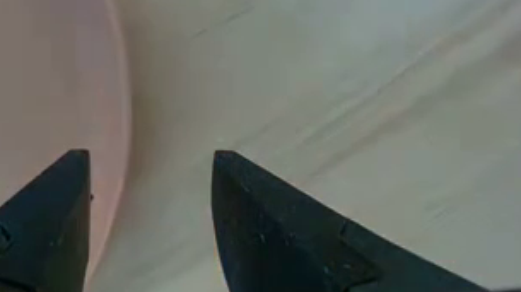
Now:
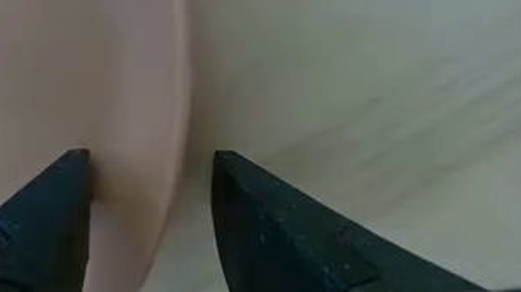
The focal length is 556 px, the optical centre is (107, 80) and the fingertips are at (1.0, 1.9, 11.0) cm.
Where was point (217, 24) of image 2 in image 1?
[159, 68]
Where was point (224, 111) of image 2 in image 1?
[170, 120]
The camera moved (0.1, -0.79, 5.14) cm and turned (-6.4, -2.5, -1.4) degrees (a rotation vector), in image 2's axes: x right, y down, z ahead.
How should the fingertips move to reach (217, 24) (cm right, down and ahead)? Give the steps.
In image 1: (159, 68)
Lens distortion: small
Corrected for the turn = (159, 68) rotated by (6.4, 2.5, 1.4) degrees = (185, 7)
Parallax in x = 185 - 217 = -32 px
Pixels from centre = 185 - 107 = 78 px
Depth = (focal length · move right - pixels from centre · move ahead) / parallax = (556 · 0.1 - 78 · 5.14) / (-32) = (55.6 - 400.92) / (-32) = -345.32 / (-32) = 10.8 cm
Right of the camera = (x - centre x) · depth / focal length = (217 - 107) · 10.8 / 556 = 2.1 cm
Down from the camera = (y - centre y) · depth / focal length = (24 - 80) · 10.8 / 556 = -1.1 cm
From the fingertips = (right, down, depth) - fingertips = (2.1, -1.1, 10.8) - (1.0, 1.9, 11.0) = (1.1, -3.0, -0.2) cm
Would closing now pinch that exact spot? no
